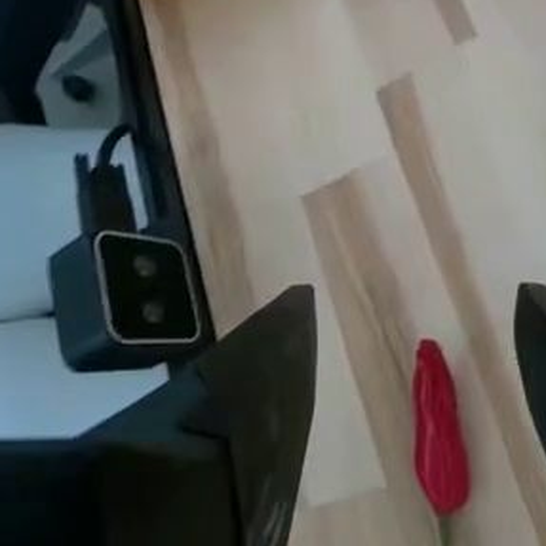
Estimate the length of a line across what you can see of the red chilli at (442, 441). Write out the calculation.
True size ≈ 1.6 cm
Endpoints: (414, 446), (463, 438)
Size in the image = √((463 - 414)² + (446 - 438)²) = 50 px
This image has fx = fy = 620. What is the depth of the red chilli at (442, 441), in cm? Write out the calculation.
Depth = focal length · true size / size in the image = 620 · 1.6 / 50 = 19.8 cm
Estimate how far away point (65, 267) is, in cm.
21.7
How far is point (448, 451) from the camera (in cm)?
19.4
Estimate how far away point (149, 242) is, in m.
0.24
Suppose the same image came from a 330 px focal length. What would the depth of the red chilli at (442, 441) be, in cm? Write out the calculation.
Depth = focal length · true size / size in the image = 330 · 1.6 / 50 = 10.6 cm
